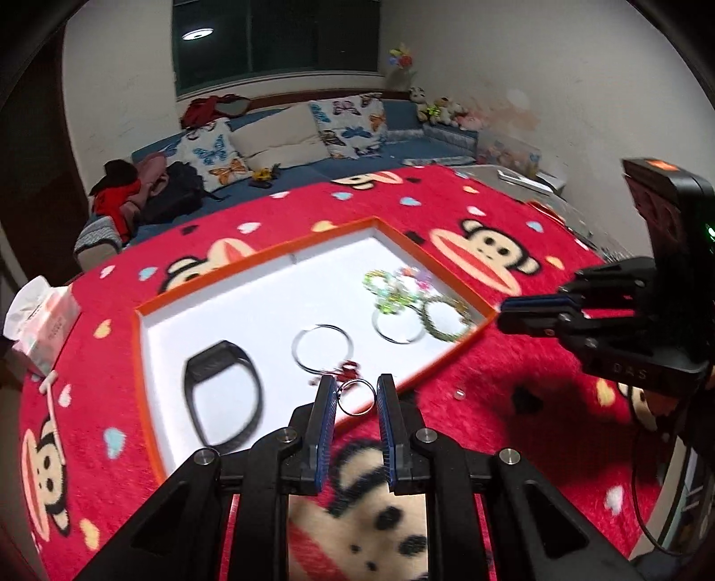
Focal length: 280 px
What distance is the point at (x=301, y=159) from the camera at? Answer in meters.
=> I'd estimate 1.496 m.
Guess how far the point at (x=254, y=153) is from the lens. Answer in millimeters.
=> It's about 1405 mm away.
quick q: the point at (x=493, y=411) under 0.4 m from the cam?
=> yes
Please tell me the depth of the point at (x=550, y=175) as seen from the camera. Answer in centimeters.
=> I'd estimate 141.7 cm.
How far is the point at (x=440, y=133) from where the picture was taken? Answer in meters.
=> 1.819 m.
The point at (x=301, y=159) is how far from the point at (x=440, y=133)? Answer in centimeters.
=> Around 117.9 cm.
